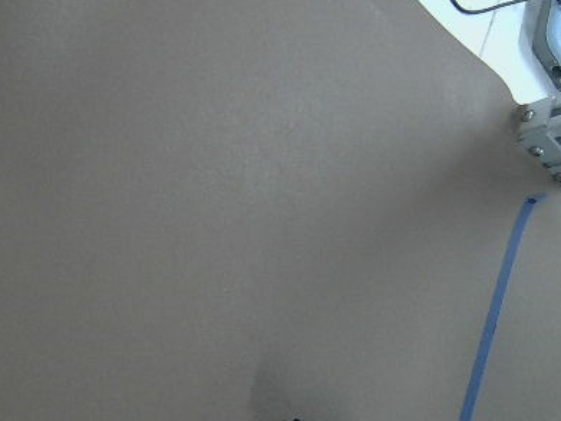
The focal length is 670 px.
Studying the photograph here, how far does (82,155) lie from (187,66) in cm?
7.4

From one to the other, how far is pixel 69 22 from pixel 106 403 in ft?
0.554

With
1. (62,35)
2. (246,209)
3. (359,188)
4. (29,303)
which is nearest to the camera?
(29,303)

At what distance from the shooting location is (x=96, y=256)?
0.290m

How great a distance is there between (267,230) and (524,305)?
0.707 feet

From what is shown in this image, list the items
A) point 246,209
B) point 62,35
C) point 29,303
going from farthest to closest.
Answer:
point 246,209 > point 62,35 > point 29,303

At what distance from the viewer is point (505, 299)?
0.449 metres

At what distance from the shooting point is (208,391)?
30.8cm

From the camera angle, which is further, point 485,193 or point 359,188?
point 485,193

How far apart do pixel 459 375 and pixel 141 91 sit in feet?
0.834

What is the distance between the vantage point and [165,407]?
294 mm

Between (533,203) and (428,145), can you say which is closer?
(428,145)

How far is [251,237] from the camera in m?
0.339

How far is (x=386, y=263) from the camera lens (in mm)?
391

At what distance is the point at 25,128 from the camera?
0.282 meters

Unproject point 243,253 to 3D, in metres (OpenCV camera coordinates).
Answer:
(-0.019, 0.022, 0.334)

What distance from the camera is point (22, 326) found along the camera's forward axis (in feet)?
0.871

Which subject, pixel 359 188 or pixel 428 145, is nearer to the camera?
pixel 359 188

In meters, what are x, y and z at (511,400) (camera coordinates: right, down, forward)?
(0.152, 0.125, 0.436)

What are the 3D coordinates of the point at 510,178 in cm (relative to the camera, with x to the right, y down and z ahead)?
(15.9, -2.1, 47.2)

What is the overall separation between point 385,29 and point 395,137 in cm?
6.8

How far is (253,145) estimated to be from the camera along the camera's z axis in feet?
1.149

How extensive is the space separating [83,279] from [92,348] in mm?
30
